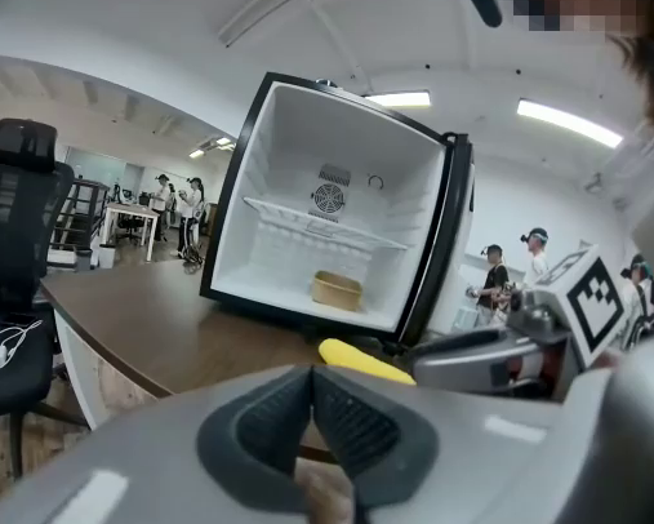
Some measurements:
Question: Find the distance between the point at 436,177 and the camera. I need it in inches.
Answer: Around 14.8 inches.

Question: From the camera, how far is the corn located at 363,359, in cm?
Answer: Around 26.5 centimetres.

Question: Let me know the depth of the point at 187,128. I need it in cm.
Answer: Around 360.7 centimetres.

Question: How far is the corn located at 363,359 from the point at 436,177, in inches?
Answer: Around 15.1 inches.

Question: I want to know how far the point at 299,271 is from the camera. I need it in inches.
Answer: Around 21.9 inches.

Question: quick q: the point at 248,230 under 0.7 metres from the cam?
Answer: Yes.

